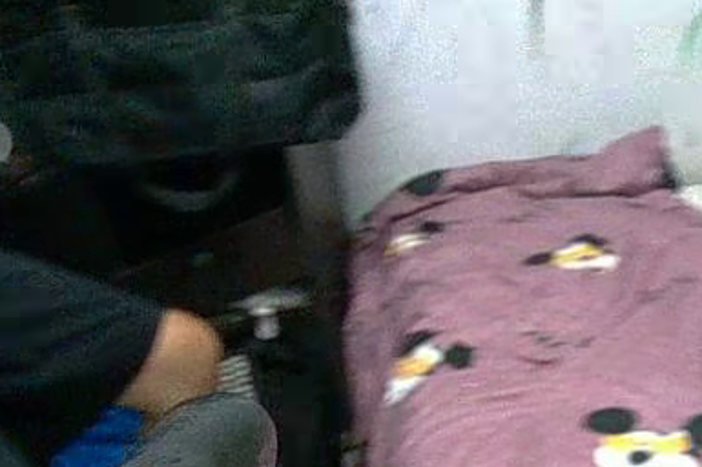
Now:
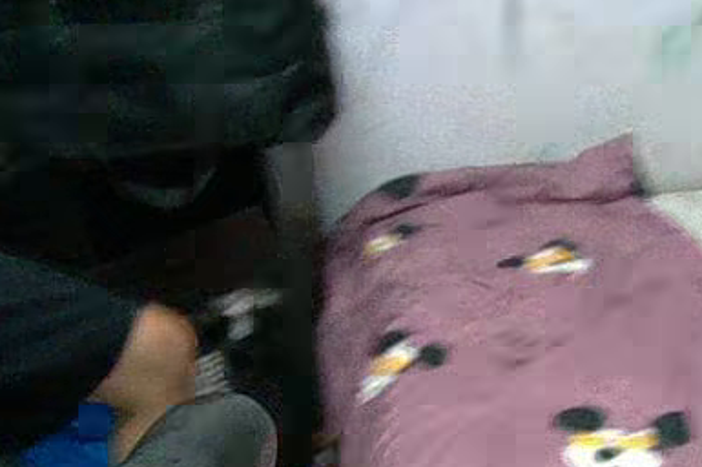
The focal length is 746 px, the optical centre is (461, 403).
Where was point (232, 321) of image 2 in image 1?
[259, 323]
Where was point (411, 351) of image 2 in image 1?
[437, 351]
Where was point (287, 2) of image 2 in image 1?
[309, 1]
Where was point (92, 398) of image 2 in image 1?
[119, 403]
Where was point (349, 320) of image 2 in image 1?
[375, 319]
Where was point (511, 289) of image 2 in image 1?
[538, 286]
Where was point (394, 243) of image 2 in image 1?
[419, 240]
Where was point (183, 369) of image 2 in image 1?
[208, 372]
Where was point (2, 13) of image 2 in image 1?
[26, 21]
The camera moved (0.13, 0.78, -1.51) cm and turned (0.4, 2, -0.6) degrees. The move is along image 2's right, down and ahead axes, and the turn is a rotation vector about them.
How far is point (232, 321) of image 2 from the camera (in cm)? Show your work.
In image 1: (259, 323)
Lens distortion: small
Corrected for the turn = (259, 323) rotated by (-0.4, -2, 0.6) degrees = (232, 325)
Disparity in y = 325 - 321 = 4 px, too small to triangulate
Estimated depth ≈ 112.4 cm
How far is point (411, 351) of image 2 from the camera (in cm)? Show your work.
In image 1: (437, 351)
Lens distortion: small
Corrected for the turn = (437, 351) rotated by (-0.4, -2, 0.6) degrees = (411, 356)
Disparity in y = 356 - 351 = 5 px, too small to triangulate
Estimated depth ≈ 89.8 cm
